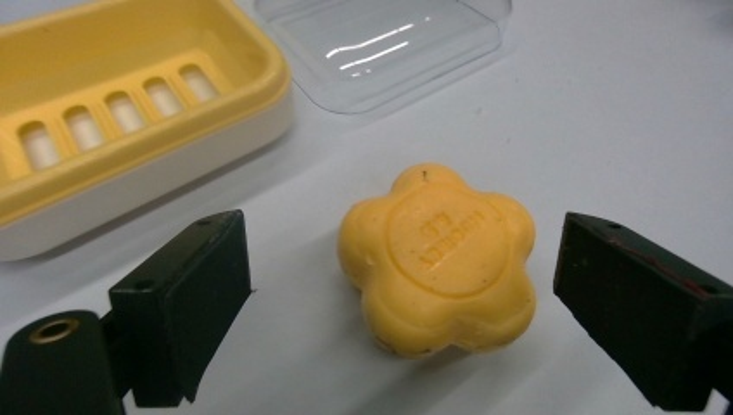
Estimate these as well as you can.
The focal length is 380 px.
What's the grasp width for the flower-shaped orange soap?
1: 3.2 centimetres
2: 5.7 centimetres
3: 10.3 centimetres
2
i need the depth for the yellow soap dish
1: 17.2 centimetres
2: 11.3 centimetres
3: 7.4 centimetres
1
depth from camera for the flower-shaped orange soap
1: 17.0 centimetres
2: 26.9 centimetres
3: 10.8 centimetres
3
